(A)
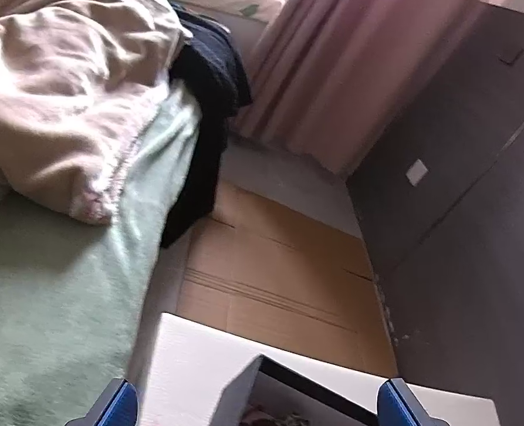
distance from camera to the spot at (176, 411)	203 mm.
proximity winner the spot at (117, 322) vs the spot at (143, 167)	The spot at (117, 322).
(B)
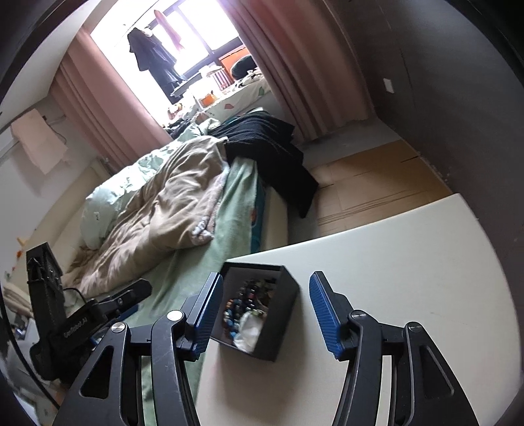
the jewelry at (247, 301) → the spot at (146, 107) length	1953 mm.
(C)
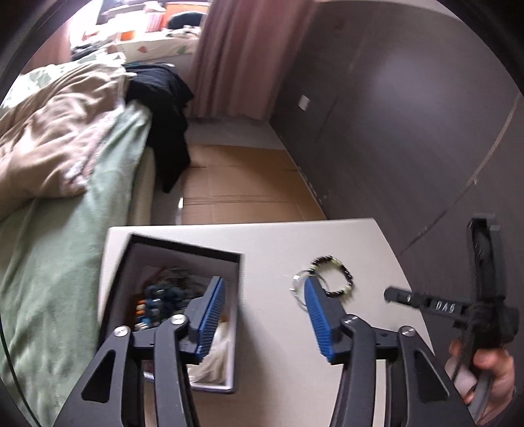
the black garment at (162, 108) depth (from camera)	522 mm.
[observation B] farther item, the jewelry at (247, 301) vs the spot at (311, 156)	The spot at (311, 156).
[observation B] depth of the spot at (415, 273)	192 mm.
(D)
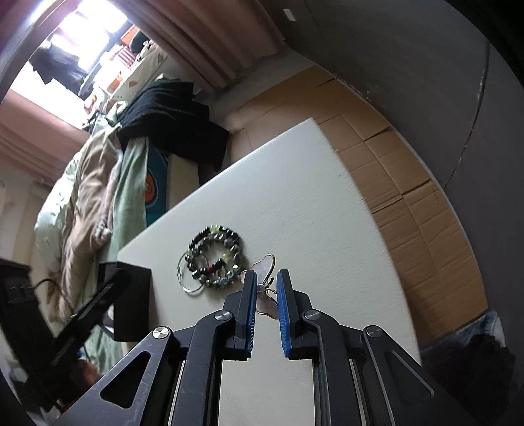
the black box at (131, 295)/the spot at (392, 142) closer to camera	The black box at (131, 295).
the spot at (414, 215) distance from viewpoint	476 mm.
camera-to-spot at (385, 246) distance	127 mm.
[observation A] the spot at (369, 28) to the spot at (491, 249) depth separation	430 mm.
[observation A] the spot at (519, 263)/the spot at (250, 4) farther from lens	The spot at (250, 4).
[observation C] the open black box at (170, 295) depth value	155 mm.
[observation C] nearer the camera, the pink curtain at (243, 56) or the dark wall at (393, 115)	The dark wall.
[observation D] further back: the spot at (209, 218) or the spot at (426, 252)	The spot at (426, 252).
